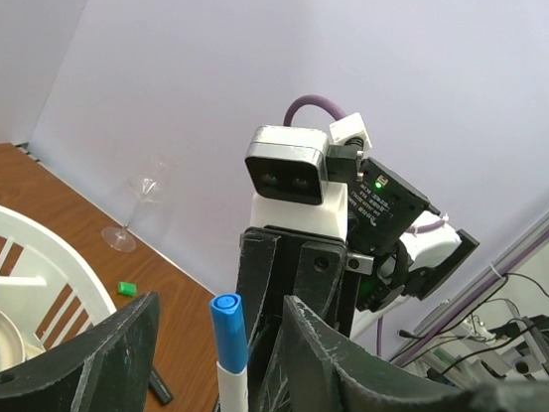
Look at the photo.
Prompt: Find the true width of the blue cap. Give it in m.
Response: 0.011 m

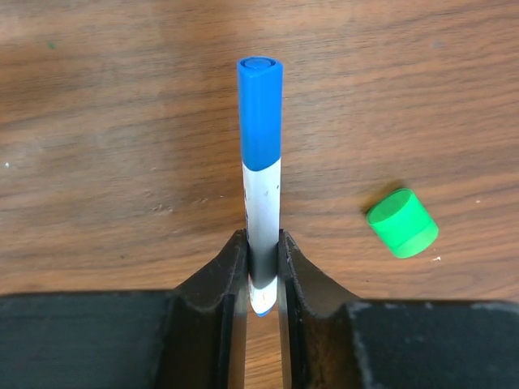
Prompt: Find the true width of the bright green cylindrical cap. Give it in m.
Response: 0.026 m

